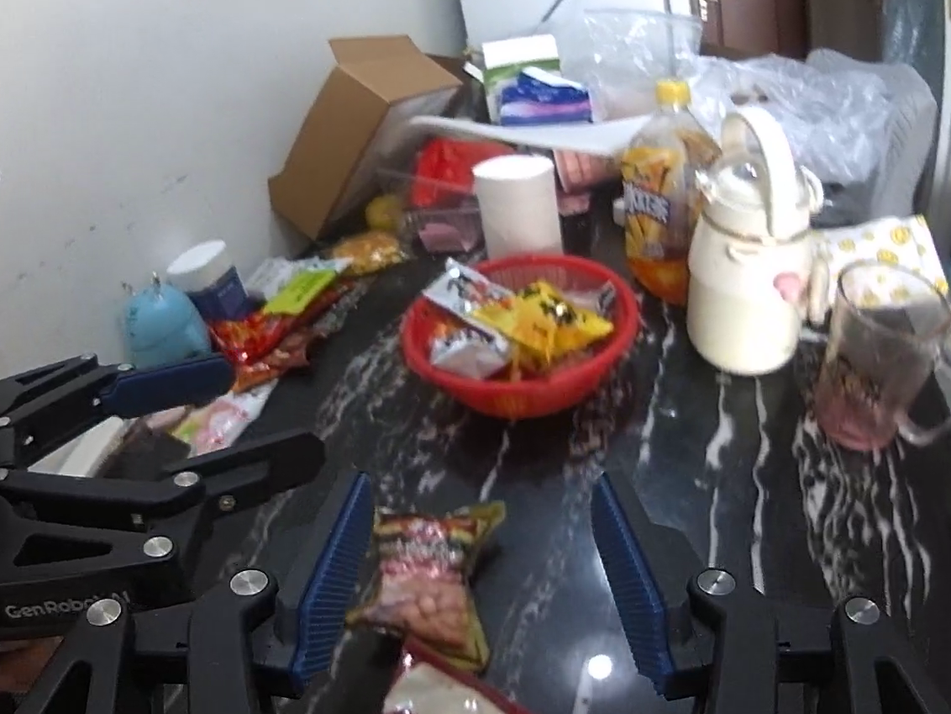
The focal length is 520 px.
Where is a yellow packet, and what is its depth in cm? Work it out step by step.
Pixel: (537, 315)
Opposite edges: (525, 288), (562, 357)
Size in pixels = sqrt((562 - 525)^2 + (357 - 288)^2) = 78 px
Real size ≈ 5.3 cm
Depth = focal length * real size / size in pixels = 520 * 5.3 / 78 = 35.3 cm
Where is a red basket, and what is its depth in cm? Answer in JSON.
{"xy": [556, 392], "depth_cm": 33.8}
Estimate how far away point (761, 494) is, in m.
0.286
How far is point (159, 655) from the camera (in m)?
0.061
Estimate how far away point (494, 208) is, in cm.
45.9
